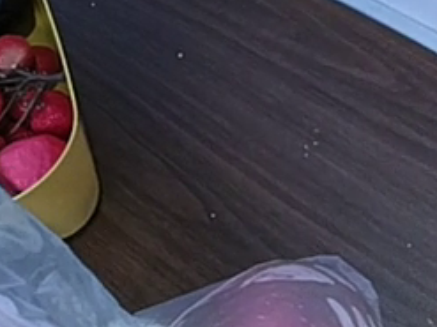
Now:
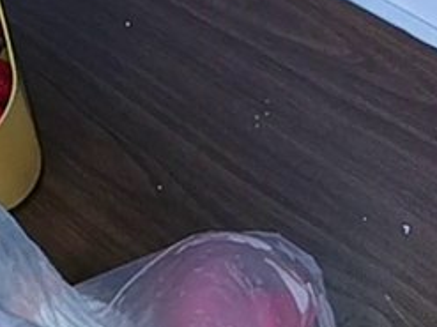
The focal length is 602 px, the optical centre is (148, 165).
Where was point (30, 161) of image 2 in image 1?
[89, 190]
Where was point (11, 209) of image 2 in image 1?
[68, 238]
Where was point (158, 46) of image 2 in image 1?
[210, 77]
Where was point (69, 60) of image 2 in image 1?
[124, 91]
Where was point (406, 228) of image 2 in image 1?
out of view
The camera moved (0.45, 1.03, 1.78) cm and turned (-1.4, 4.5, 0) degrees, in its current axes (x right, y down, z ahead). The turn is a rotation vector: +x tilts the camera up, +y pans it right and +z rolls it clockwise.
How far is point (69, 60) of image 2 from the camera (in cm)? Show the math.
Same point in image 1: (124, 91)
Lens distortion: small
With the camera's turn undone = (124, 91) rotated by (1.4, -4.5, 0) degrees = (76, 76)
Shift in y = 76 - 60 = 16 px
Pixels from centre = 76 - 165 = -89 px
Depth = (focal length · move down - pixels from centre · move ahead) / shift = (602 · 1.03 - (-89) · 1.78) / 16 = (620.06 - (-158.42)) / 16 = 778.48 / 16 = 48.7 cm
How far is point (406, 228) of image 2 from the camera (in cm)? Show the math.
Same point in image 1: out of view, so can't triangulate
Depth ≈ 40.4 cm
